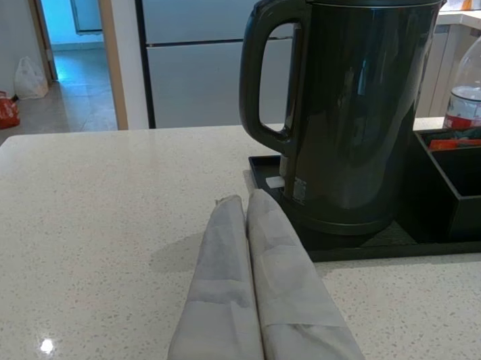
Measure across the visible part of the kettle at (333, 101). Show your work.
Physical size ≈ 18.4 cm
Edges: (239, 80), (413, 119)
Size in pixels = √((413 - 239)² + (119 - 80)²) = 178 px
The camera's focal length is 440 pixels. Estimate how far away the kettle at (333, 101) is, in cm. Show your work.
Distance = focal length · physical size / size in pixels = 440 · 18.4 / 178 = 45.5 cm
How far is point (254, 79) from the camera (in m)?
0.444
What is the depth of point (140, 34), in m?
1.872
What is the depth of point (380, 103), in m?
0.429
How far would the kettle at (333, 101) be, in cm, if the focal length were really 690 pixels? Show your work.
Distance = focal length · physical size / size in pixels = 690 · 18.4 / 178 = 71.3 cm
